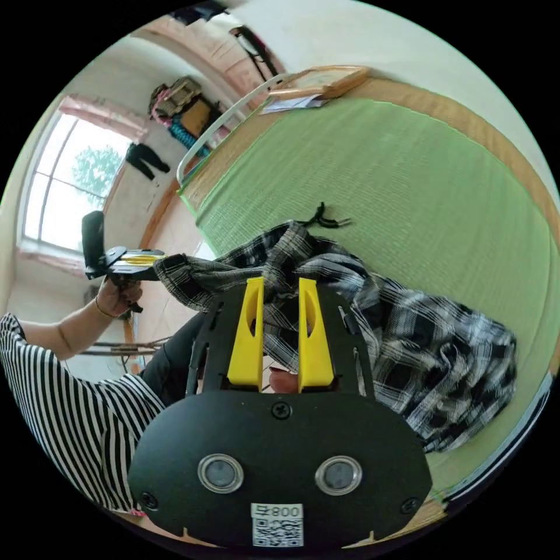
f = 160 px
> Work out how far the surface at (228, 352) is from the camera's viewpoint. (in cm) Answer in a sentence.
Relative to the camera, the surface at (228, 352) sits at a depth of 6.8 centimeters.
> What distance is the surface at (201, 405) from the camera at, in cm? Answer in a sentence.
The scene depth at the surface at (201, 405) is 4.3 centimeters.
> please estimate depth for the surface at (336, 366)
(in cm) Answer in a sentence.
The distance from the camera to the surface at (336, 366) is 6.4 centimeters.
> What depth does the camera see the surface at (313, 341) at, in cm? Answer in a sentence.
As far as I can tell, the surface at (313, 341) is 7.3 centimeters from the camera.
> Could you tell me how far apart the surface at (336, 366) and the surface at (311, 426) really are, in cm? Answer in a sentence.
The distance of the surface at (336, 366) from the surface at (311, 426) is about 2.9 centimeters.
> How far would I have to move to get from the surface at (313, 341) to the surface at (234, 374) in a straight line, in cm? Answer in a sentence.
Measured in 3D, the distance from the surface at (313, 341) to the surface at (234, 374) is 3.8 centimeters.
> Of the two, the surface at (234, 374) and the surface at (311, 426), which one is farther back? Answer in a sentence.
Comparing the surface at (234, 374) with the surface at (311, 426), the object at greater depth is the surface at (234, 374).
> Compute the depth of the surface at (262, 413) in camera coordinates. (in cm) Answer in a sentence.
In this image, the depth of the surface at (262, 413) is roughly 4.3 centimeters.
